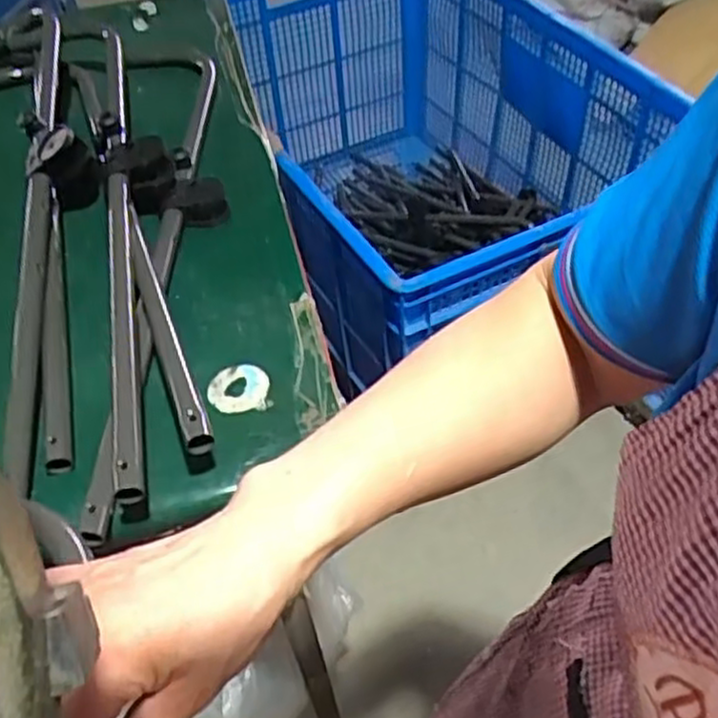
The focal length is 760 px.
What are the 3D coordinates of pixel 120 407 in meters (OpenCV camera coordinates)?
(-0.175, 0.036, 0.569)

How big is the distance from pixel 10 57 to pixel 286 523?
0.794 metres

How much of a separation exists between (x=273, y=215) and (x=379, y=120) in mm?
1611

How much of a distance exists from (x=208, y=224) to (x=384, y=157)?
5.452 feet

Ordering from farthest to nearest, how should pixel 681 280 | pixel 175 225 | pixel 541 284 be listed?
pixel 175 225, pixel 541 284, pixel 681 280

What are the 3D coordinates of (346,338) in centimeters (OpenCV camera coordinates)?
(-2.2, -3.6, 136.5)

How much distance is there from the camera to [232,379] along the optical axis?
23.14 inches

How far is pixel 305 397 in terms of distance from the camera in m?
0.572

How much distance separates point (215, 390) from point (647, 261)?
14.24 inches

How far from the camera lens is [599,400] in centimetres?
42.1

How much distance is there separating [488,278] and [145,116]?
50.4 centimetres

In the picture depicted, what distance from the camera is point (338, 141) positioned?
7.380 ft

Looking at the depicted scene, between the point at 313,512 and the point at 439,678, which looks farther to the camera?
the point at 439,678

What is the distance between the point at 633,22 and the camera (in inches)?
90.03

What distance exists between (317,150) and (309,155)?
2.9cm

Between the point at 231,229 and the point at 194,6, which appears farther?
the point at 194,6

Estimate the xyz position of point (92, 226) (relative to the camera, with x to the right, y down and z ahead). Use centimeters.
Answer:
(-26.3, -13.0, 76.2)

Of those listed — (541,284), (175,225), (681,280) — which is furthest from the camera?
(175,225)

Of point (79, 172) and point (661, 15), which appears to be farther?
point (661, 15)

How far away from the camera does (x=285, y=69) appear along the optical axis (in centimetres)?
205.5

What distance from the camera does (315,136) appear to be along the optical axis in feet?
7.280

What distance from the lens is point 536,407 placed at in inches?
15.35

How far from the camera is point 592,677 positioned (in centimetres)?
38.7
